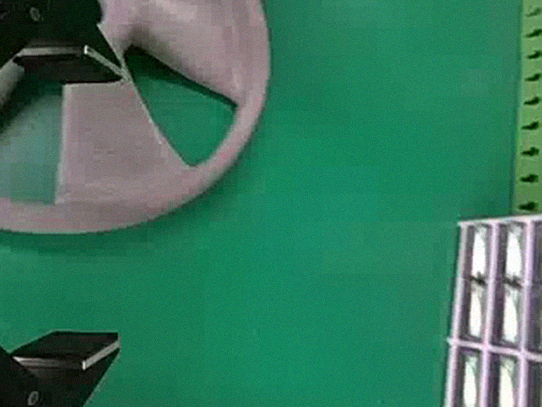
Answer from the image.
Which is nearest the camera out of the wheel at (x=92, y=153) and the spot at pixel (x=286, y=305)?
The wheel at (x=92, y=153)

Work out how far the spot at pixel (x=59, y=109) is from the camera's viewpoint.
0.268 meters

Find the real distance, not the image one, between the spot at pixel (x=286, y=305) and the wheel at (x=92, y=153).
0.203 meters

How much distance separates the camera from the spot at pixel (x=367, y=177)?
0.419 meters

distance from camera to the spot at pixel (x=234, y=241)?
0.323 meters

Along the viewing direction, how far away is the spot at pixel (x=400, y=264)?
0.433 meters

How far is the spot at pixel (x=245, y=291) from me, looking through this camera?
0.322 meters

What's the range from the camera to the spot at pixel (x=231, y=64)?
0.320 meters

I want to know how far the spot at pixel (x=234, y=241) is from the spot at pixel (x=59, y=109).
0.160 meters

